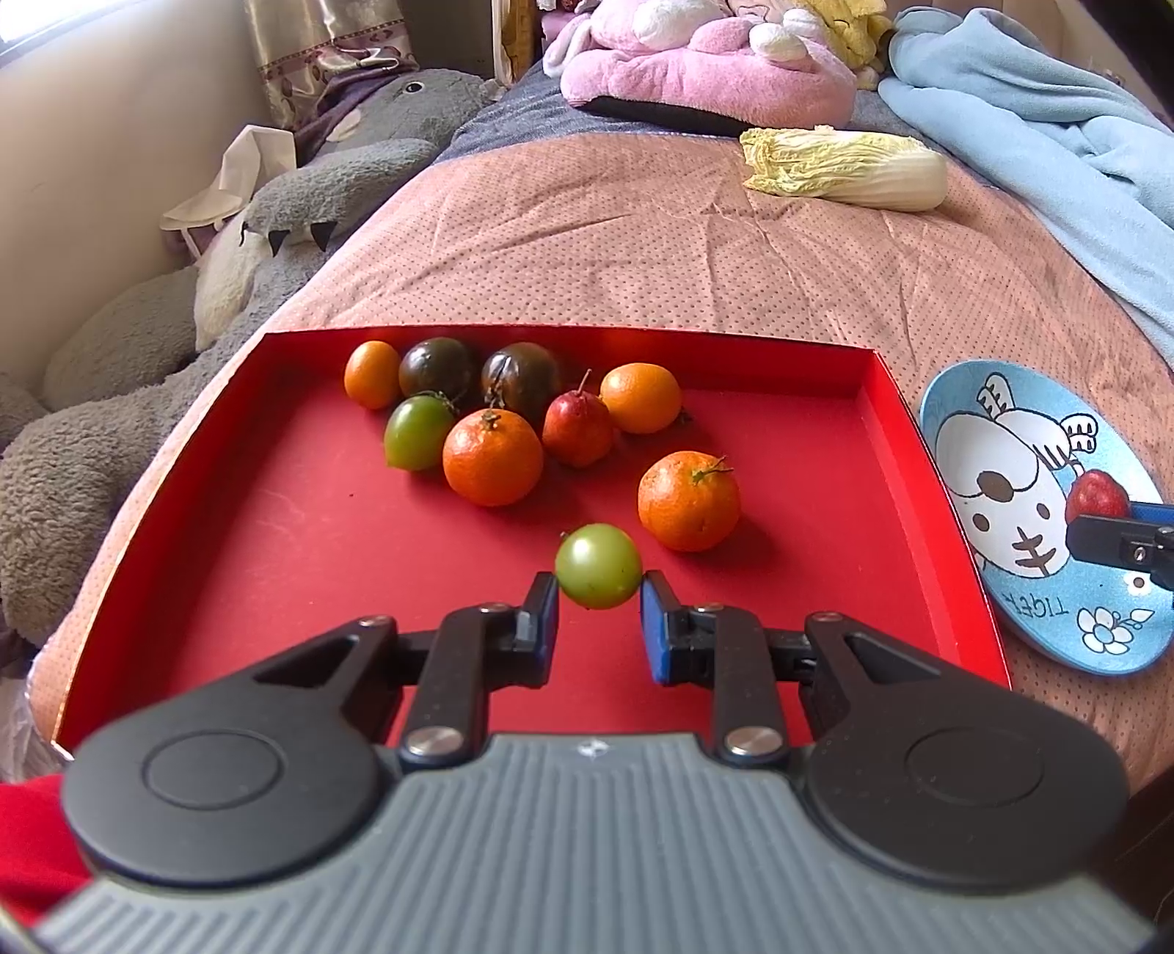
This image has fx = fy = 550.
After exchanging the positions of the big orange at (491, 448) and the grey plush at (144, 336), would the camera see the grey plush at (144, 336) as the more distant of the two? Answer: No.
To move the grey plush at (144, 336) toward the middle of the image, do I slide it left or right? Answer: Right.
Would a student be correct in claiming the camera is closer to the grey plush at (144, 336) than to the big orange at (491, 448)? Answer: No.
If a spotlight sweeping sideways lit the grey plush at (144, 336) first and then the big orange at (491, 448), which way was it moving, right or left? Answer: Right.
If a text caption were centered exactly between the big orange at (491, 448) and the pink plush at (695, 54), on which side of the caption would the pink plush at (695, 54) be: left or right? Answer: Right.
